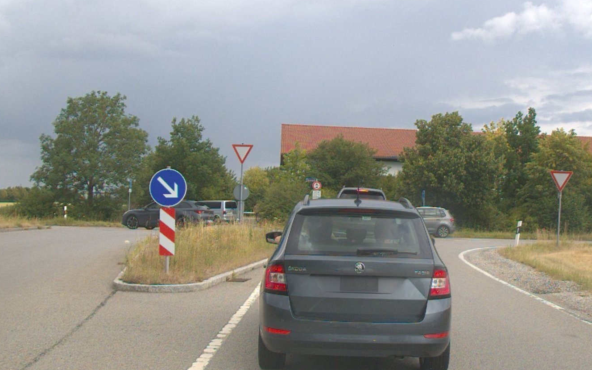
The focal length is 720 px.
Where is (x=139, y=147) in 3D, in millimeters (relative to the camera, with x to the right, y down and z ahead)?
(-10787, -2515, 50744)

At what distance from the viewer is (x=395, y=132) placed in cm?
7819

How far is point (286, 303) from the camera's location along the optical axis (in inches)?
218

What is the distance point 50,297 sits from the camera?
411 inches

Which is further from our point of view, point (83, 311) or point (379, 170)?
point (379, 170)

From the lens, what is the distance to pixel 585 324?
29.8 ft

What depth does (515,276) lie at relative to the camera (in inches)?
619

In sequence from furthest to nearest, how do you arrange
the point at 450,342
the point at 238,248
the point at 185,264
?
the point at 238,248 → the point at 185,264 → the point at 450,342

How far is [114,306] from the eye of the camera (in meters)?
9.57

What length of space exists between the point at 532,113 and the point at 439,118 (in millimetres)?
12112

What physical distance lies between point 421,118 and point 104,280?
4160 cm

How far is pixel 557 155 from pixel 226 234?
36.2 meters

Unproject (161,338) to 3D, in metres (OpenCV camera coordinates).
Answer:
(-1.40, 1.52, 7.61)

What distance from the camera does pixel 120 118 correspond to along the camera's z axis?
49410 mm

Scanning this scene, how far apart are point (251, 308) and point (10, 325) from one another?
117 inches

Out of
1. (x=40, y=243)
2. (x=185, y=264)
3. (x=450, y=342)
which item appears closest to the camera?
(x=450, y=342)

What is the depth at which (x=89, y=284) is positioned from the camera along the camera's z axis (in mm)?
11825

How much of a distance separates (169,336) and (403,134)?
7120cm

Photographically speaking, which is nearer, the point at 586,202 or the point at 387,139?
the point at 586,202

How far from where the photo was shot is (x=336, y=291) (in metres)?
5.42

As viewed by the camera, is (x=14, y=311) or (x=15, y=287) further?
(x=15, y=287)

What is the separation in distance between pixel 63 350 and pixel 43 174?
4627 centimetres

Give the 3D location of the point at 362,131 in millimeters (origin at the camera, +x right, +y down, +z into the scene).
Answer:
(7181, -5537, 78014)
